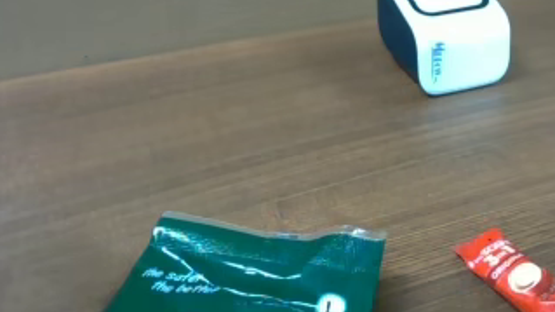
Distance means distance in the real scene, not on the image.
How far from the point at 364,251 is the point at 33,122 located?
340mm

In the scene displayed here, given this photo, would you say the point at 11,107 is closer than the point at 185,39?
Yes

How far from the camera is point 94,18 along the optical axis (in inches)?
22.74

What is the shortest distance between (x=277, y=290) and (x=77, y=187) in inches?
7.81

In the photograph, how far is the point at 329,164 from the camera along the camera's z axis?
0.413 meters

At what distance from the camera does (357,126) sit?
45.2 cm

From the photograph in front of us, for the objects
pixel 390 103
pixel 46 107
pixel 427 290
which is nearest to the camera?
pixel 427 290

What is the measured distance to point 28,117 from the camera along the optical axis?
0.522m

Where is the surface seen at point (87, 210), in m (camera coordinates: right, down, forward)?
(-0.125, 0.037, 0.403)

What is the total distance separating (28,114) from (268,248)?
309 millimetres

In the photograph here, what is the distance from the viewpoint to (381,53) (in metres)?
0.556

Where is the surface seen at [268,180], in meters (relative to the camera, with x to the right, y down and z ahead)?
(-0.005, 0.017, 0.406)

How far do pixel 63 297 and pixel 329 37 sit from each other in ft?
1.226

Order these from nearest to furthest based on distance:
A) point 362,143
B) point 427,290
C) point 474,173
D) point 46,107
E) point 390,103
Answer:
1. point 427,290
2. point 474,173
3. point 362,143
4. point 390,103
5. point 46,107

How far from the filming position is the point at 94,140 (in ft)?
1.573

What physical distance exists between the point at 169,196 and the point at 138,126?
107 mm

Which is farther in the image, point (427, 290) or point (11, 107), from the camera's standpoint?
point (11, 107)

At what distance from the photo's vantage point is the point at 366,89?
0.499 metres

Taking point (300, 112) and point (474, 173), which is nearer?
point (474, 173)

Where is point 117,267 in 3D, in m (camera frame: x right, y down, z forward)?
(-0.093, 0.067, 0.353)

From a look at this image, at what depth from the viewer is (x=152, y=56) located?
59.9cm

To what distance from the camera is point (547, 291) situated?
26.6 centimetres

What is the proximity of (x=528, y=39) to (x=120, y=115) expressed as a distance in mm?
396
